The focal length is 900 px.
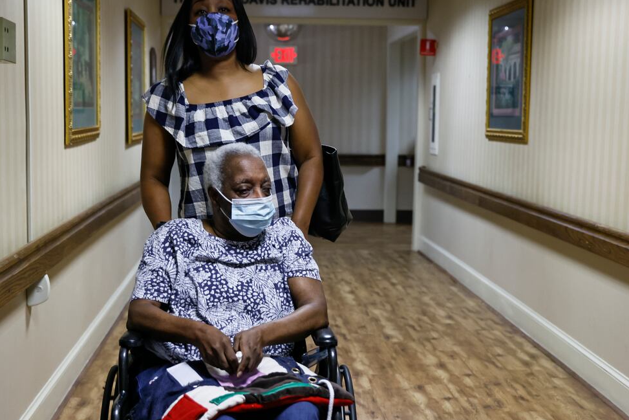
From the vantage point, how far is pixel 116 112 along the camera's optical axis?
5.68 metres

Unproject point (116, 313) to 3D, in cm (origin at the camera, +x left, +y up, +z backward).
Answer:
(125, -65, -560)

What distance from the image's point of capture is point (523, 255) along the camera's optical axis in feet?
18.4

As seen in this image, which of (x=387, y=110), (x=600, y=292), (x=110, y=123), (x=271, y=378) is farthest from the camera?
(x=387, y=110)

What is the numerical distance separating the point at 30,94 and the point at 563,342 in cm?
299

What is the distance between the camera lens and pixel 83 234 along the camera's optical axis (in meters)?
4.23

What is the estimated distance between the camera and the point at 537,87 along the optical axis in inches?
216

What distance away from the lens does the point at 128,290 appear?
618 centimetres

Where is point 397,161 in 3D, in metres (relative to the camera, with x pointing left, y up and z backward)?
(-1.05, 0.61, -11.46)

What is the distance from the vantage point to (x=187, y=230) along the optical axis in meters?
2.29

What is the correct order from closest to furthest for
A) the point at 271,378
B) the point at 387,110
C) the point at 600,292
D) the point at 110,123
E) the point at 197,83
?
1. the point at 271,378
2. the point at 197,83
3. the point at 600,292
4. the point at 110,123
5. the point at 387,110

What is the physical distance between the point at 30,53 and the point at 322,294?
5.70 feet

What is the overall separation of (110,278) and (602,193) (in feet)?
9.39

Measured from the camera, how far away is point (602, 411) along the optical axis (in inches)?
155

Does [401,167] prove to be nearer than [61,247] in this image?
No

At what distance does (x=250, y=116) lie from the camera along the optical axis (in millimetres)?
2568

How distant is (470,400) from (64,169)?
211 centimetres

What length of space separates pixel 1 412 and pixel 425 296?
4.10 metres

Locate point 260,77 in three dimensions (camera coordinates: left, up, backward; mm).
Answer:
(160, 386, -2635)

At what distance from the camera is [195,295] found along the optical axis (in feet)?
7.39

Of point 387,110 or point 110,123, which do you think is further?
point 387,110

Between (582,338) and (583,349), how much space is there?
2.6 inches

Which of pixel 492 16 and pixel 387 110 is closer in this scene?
pixel 492 16
